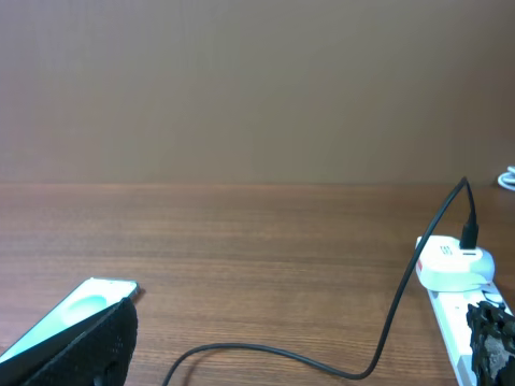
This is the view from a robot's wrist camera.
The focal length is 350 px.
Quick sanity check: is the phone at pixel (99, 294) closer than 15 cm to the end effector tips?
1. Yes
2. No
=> 2.
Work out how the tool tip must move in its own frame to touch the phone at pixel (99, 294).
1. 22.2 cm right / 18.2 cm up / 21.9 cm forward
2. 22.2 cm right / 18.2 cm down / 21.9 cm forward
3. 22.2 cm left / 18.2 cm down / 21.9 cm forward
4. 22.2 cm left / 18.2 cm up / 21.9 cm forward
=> 3.
